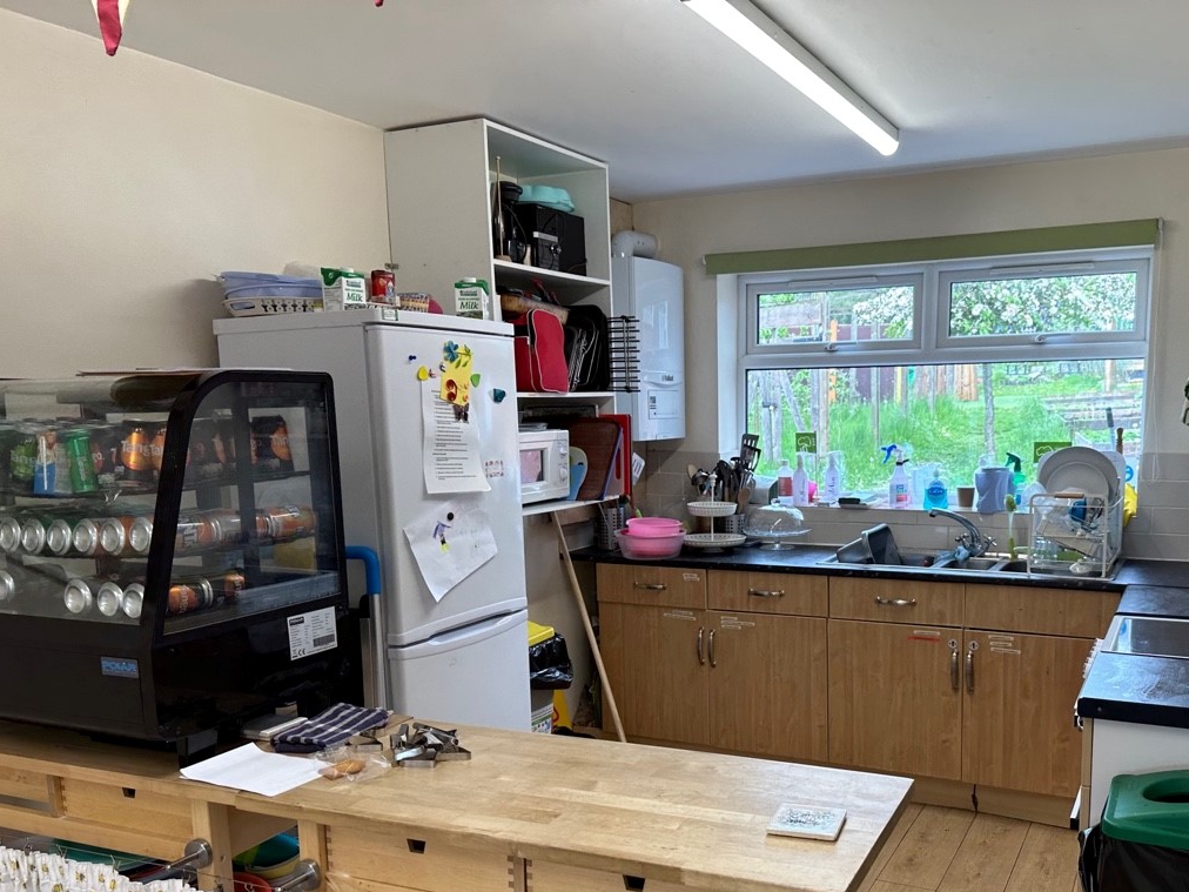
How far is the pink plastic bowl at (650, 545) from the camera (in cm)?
432.8
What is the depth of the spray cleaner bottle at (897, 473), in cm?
461.3
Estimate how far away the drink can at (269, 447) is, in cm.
220.3
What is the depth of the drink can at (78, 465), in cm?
199.6
